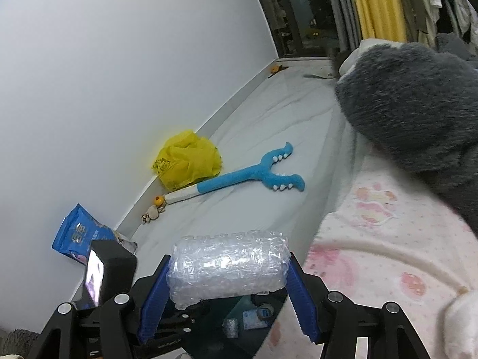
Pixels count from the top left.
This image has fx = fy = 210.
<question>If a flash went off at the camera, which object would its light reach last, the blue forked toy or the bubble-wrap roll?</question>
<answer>the blue forked toy</answer>
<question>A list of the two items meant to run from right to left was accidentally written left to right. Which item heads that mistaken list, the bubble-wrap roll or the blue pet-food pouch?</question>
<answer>the blue pet-food pouch</answer>
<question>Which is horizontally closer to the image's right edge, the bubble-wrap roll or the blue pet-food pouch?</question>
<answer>the bubble-wrap roll</answer>
